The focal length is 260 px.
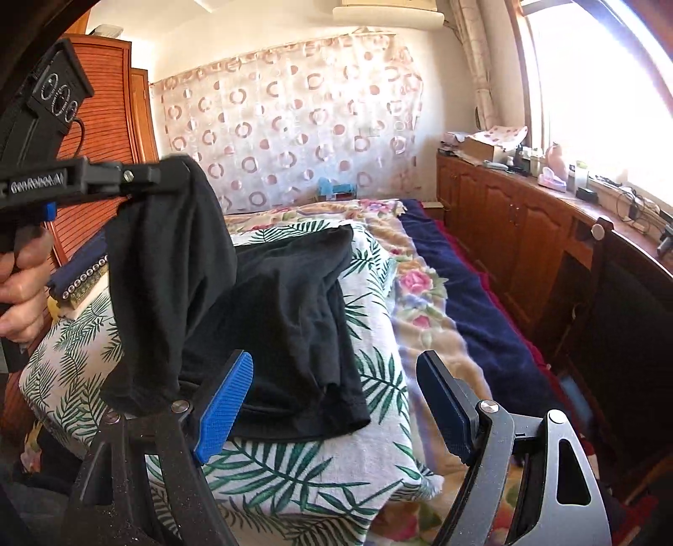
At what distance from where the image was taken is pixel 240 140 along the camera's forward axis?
1.733 metres

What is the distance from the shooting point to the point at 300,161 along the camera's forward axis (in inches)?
73.47

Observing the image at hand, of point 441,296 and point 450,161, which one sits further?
point 450,161

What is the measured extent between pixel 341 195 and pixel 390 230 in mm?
877

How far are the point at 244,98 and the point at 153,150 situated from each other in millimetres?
911

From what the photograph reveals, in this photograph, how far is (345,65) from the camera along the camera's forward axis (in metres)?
1.419

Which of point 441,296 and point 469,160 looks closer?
point 441,296

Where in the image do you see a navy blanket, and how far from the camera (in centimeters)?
(475, 311), 63.1 centimeters

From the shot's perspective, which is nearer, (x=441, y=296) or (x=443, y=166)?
(x=441, y=296)

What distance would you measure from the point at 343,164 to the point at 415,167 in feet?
1.890

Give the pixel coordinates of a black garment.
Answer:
(274, 311)

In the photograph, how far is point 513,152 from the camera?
3.850 feet

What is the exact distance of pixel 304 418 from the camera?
0.571 ft

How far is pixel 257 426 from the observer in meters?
0.171

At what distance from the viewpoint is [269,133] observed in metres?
1.723

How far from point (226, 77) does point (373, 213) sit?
165.8 cm

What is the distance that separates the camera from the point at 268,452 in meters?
0.161

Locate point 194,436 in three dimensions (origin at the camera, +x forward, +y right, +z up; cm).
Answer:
(6.3, -4.2, -4.3)

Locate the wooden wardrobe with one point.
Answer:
(105, 126)

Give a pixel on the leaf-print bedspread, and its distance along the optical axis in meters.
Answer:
(303, 475), 0.148 meters

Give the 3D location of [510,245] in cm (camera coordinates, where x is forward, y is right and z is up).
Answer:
(115.1, 92.0, 24.1)
